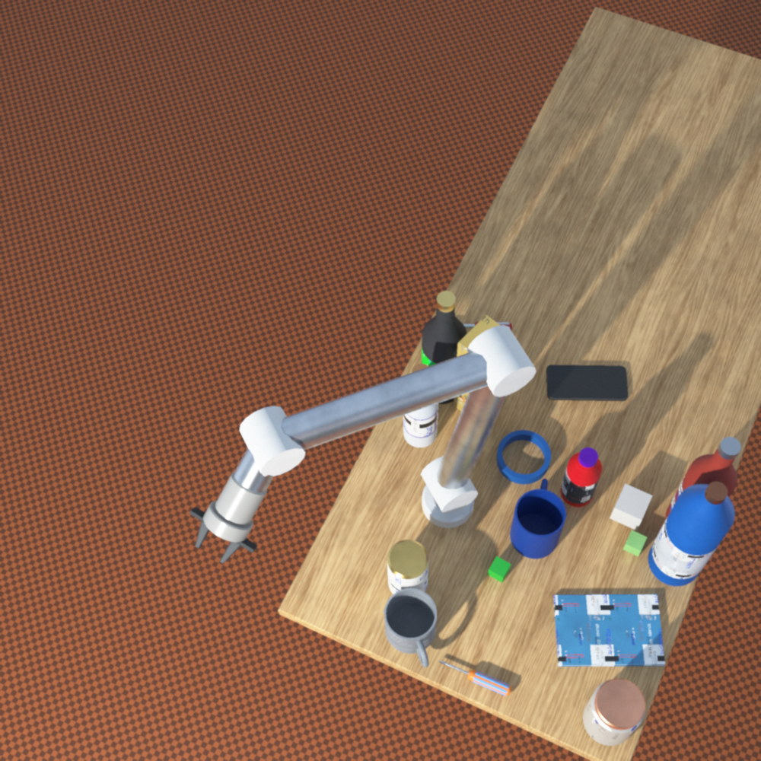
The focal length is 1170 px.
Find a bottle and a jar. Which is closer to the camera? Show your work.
Bottle: pixel (581, 478), depth: about 191.2 cm
Jar: pixel (614, 711), depth: about 172.6 cm
Compare the depths: 172.6 < 191.2
Answer: jar
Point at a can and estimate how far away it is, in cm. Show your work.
Location: (407, 566)
Edge pixels: (407, 539), (407, 587)
Size in pixels = 587 - 539 = 48 px
Actual size: about 7.6 cm
Distance from the camera = focal length * actual size / size in pixels = 1170 * 7.6 / 48 = 185.2 cm
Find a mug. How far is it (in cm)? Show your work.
Location: (538, 520)
Edge pixels: (529, 557), (547, 484)
Size in pixels = sqrt((547 - 529)^2 + (557 - 484)^2) = 75 px
Actual size: about 12.8 cm
Distance from the camera = focal length * actual size / size in pixels = 1170 * 12.8 / 75 = 199.7 cm
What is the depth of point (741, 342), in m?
2.154
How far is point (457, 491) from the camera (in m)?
1.894
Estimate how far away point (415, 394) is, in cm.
160.5
